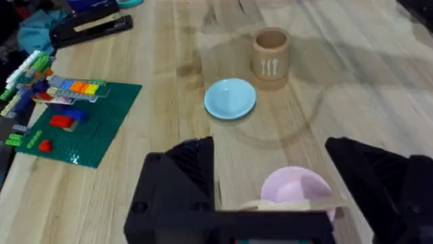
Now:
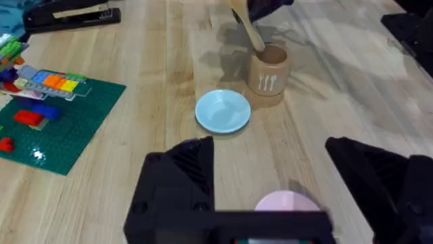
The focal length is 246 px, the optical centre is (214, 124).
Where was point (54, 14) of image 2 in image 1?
[75, 28]
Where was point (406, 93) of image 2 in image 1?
[416, 61]
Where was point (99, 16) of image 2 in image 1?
[113, 25]
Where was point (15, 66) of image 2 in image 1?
[46, 77]
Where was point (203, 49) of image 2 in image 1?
[209, 43]
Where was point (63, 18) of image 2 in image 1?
[83, 31]
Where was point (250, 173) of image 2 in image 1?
[258, 153]
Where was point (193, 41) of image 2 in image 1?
[199, 36]
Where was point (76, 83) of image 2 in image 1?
[97, 86]
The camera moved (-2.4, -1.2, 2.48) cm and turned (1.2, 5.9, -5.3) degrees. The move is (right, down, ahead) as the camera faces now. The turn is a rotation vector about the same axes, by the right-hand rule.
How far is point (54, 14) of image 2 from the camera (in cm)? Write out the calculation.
In image 1: (75, 28)
Lens distortion: small
With the camera's turn undone = (75, 28) rotated by (-1.2, -5.9, 5.3) degrees = (51, 14)
Shift in x = 51 - 54 = -3 px, too small to triangulate
Depth ≈ 48.4 cm
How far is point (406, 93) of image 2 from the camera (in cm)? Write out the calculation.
In image 1: (416, 61)
Lens distortion: small
With the camera's turn undone = (416, 61) rotated by (-1.2, -5.9, 5.3) degrees = (380, 87)
Shift in x = 380 - 406 = -26 px
Pixels from centre = 380 - 214 = 166 px
Depth = (focal length × move right - pixels from centre × move ahead) / shift = (246 × (-2.4) - 166 × 2.48) / (-26) = (-590.4 - 411.68) / (-26) = -1002.08 / (-26) = 38.5 cm
